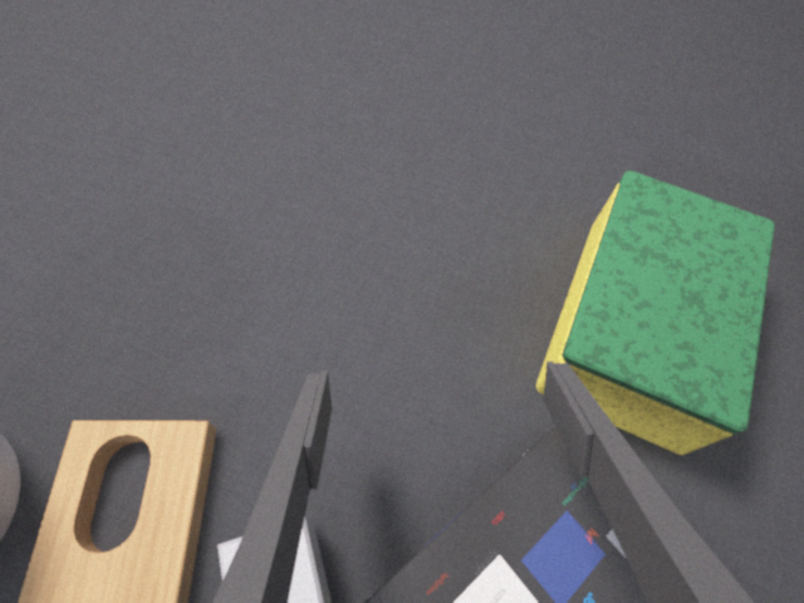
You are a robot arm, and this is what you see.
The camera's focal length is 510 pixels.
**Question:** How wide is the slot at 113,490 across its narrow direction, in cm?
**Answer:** About 2.1 cm

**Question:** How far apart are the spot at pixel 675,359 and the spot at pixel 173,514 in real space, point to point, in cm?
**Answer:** About 18.1 cm

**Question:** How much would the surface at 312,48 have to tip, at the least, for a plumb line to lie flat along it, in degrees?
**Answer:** About 90°

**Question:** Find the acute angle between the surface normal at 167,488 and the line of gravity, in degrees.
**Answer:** About 0°

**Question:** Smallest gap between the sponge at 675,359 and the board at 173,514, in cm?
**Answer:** About 13.0 cm

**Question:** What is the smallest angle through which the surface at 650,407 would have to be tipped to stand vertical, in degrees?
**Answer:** About 2°

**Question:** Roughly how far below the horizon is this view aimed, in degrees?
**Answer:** About 62°

